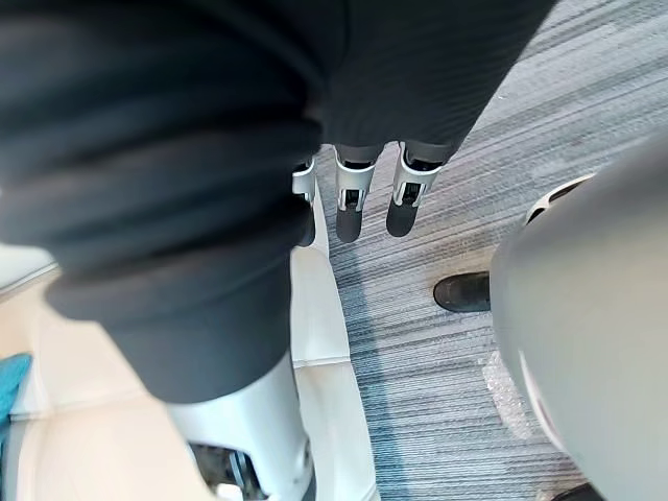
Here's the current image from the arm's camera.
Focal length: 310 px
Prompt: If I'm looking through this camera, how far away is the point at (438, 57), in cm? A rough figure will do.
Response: About 6cm.

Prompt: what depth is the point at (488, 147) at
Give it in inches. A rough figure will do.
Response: 22in.

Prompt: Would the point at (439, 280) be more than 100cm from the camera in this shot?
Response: nope

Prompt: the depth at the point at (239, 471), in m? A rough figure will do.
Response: It's roughly 0.07m from the lens.

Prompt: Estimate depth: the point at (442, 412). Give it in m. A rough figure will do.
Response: It's 0.56m away.

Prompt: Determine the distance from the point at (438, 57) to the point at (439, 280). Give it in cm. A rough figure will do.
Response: Looks like 56cm.

